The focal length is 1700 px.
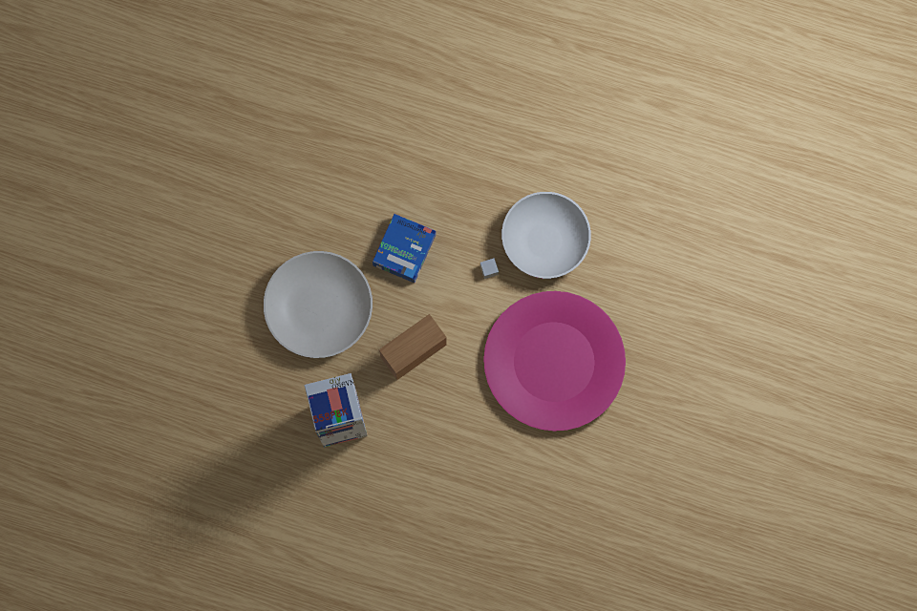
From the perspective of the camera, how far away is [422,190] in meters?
2.680

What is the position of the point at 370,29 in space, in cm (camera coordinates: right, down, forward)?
(-14.2, -44.5, 273.3)

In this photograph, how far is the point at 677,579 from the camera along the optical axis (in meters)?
2.565

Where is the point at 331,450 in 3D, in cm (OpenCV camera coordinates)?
(-19.3, 22.1, 259.7)

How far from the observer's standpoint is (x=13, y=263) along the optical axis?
2.648 meters

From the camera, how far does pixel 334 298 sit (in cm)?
264.0

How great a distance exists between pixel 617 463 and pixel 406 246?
0.466 metres

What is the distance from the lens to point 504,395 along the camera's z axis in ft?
8.537

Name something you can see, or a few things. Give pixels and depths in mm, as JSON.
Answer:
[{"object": "box", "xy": [335, 410], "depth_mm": 2414}, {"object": "plate", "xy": [554, 361], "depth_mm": 2625}]

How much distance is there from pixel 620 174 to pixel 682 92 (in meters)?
0.171

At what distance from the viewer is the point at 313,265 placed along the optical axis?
103.91 inches

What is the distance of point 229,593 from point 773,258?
98.5 cm

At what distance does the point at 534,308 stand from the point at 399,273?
216 mm

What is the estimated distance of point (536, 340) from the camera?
8.631 ft

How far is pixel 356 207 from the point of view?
267.3 centimetres
